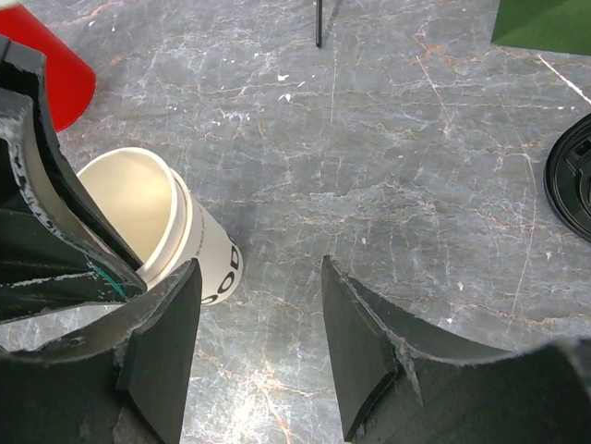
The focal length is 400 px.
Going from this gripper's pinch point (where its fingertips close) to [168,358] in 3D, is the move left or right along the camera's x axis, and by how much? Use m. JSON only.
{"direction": "left", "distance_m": 0.018}

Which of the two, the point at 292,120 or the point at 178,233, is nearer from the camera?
the point at 178,233

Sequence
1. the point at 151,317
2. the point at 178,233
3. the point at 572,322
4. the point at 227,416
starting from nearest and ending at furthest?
1. the point at 151,317
2. the point at 178,233
3. the point at 572,322
4. the point at 227,416

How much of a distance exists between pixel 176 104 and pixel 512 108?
30.9 centimetres

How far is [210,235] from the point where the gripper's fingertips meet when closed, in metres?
0.113

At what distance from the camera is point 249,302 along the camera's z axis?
1.033 feet

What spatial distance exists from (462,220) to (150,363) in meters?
0.261

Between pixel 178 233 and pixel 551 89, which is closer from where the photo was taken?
pixel 178 233

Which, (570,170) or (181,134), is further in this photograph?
(181,134)

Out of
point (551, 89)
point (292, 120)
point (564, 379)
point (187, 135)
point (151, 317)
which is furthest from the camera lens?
point (187, 135)

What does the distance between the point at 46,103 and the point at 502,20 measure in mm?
323

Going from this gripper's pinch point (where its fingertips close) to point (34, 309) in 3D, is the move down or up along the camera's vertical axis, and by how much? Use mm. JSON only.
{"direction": "down", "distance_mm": 22}

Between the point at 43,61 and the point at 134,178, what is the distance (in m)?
0.121

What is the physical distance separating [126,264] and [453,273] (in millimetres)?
213

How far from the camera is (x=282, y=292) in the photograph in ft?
1.020

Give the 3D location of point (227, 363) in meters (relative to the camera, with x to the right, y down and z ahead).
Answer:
(-0.053, 0.108, 0.303)

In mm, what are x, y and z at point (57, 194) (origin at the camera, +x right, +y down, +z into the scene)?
(-93, -11, 149)

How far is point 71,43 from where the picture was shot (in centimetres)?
50.9

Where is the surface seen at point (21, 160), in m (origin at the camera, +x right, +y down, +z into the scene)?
(-0.087, -0.019, 0.119)

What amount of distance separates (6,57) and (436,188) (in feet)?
0.893

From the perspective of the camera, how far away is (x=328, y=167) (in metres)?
0.338

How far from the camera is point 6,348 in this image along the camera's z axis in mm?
366

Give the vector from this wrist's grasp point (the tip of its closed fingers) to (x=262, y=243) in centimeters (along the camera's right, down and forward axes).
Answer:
(-1.4, 0.1, 18.1)

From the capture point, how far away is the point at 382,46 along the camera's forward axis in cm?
36.5

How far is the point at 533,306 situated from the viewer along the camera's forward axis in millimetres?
263

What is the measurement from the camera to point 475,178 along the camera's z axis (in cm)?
30.2

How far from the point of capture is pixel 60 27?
0.531m
